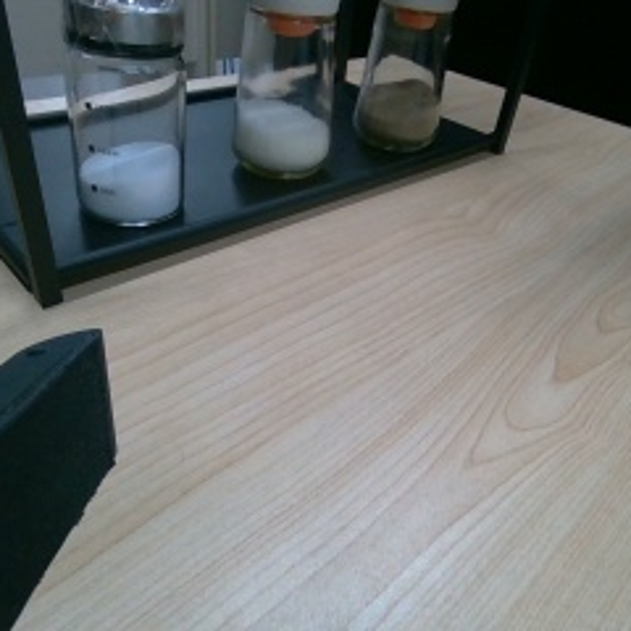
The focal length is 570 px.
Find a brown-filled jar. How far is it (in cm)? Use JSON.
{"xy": [400, 82], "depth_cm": 41.2}
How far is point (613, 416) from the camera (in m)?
0.238
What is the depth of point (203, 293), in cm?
28.0
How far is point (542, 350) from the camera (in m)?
0.270
